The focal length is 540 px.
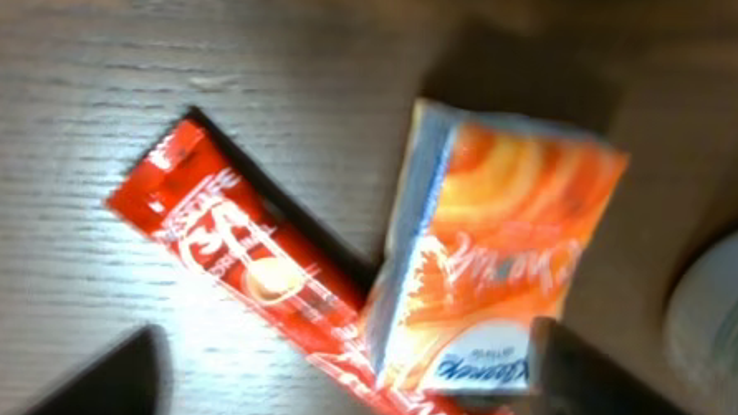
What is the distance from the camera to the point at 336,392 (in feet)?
0.633

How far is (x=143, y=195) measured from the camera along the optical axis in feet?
0.481

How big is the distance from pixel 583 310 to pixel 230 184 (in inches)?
4.88

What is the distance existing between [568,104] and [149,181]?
0.119m

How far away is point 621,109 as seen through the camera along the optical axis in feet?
0.510

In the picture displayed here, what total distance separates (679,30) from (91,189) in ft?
0.554

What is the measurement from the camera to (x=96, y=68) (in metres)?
0.134

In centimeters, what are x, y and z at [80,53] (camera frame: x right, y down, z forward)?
(-7.4, -4.0, 13.2)

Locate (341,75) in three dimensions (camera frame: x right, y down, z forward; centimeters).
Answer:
(-0.7, -3.6, 14.2)

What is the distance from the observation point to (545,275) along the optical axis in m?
0.141

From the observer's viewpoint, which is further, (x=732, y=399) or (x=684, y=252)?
(x=684, y=252)

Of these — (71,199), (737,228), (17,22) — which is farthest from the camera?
(737,228)

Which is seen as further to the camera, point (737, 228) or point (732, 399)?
point (737, 228)

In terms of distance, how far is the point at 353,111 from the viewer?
0.147m

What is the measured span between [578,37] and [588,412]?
4.12 inches

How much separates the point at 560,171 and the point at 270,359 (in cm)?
11.3

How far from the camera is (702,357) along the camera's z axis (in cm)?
16.8

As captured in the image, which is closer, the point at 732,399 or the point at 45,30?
the point at 45,30

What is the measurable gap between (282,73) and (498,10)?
5.9 cm

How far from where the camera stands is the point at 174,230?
15.0 centimetres

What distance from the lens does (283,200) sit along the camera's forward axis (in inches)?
6.17

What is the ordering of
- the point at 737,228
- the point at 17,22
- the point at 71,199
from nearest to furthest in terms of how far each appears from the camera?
the point at 17,22
the point at 71,199
the point at 737,228

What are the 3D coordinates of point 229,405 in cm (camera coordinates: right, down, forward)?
(-4.9, 7.0, 19.1)
